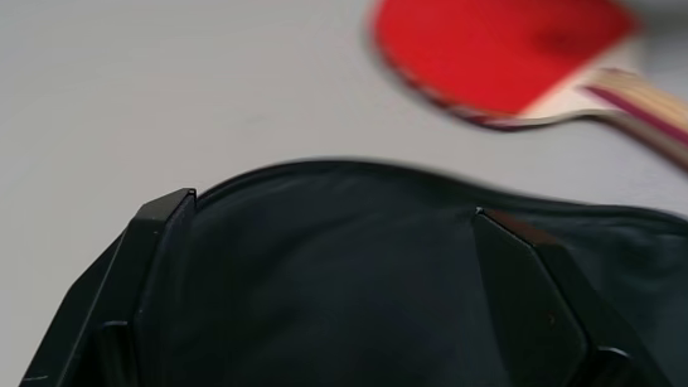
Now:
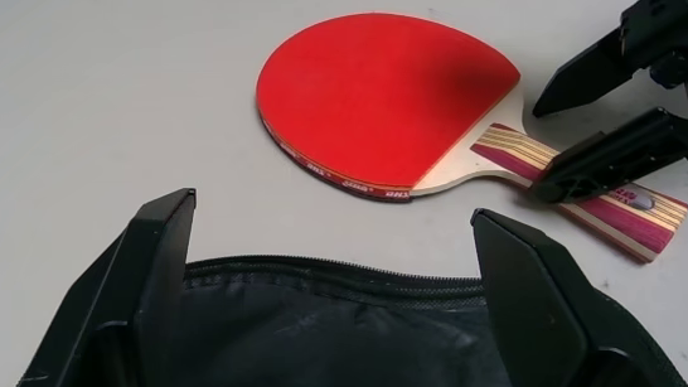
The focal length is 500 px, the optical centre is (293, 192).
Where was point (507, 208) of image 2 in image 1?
[610, 146]
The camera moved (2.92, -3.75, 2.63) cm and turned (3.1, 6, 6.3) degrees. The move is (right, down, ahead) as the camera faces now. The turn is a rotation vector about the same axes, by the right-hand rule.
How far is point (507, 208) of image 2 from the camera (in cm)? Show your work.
In image 1: (610, 146)
Lens distortion: small
Corrected for the turn = (610, 146) rotated by (-3.1, -6, -6.3) degrees = (535, 145)
Parallax in y = 145 − 208 = -63 px
Pixels from centre = 145 − 192 = -47 px
Depth = (focal length × move down − pixels from centre × move ahead) ÷ parallax = (500 × (-3.75) − (-47) × 2.63) ÷ (-63) = (-1875 − (-123.61)) ÷ (-63) = -1751.39 ÷ (-63) = 27.8 cm
